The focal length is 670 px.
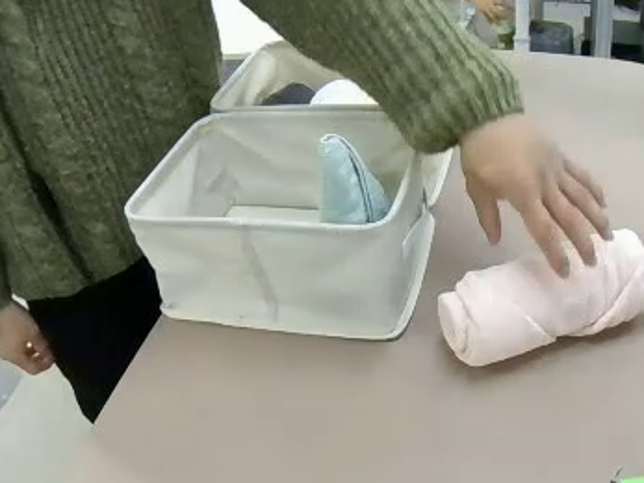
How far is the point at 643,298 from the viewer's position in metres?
0.61

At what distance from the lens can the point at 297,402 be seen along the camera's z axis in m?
0.62

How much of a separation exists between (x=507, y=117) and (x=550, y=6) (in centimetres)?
391.6

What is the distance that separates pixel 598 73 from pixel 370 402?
0.80 m

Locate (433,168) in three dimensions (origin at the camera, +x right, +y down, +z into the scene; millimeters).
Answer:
(134, -91, 809)

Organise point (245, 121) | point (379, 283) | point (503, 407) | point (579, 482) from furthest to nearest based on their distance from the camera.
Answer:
1. point (245, 121)
2. point (379, 283)
3. point (503, 407)
4. point (579, 482)

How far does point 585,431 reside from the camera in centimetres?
54.7

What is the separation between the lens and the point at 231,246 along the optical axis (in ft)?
2.10

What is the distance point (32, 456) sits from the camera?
5.594ft

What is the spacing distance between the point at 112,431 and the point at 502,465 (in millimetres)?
369

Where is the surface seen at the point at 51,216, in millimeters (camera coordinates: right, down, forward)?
(-311, -34, 733)

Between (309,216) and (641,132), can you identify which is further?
(641,132)

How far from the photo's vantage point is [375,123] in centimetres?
75.9

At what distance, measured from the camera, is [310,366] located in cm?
65.2

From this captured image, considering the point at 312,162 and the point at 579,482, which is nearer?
the point at 579,482

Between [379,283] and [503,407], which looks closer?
[503,407]

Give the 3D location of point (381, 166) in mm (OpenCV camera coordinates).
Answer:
(69, -89, 789)

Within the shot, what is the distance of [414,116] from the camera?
1.991 feet

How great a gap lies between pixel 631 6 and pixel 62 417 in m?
3.32

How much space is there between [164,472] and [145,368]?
0.14m

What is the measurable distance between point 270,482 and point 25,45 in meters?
0.48

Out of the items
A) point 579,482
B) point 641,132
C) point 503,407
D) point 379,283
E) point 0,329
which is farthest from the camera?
point 641,132

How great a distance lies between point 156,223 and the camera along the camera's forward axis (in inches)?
25.53
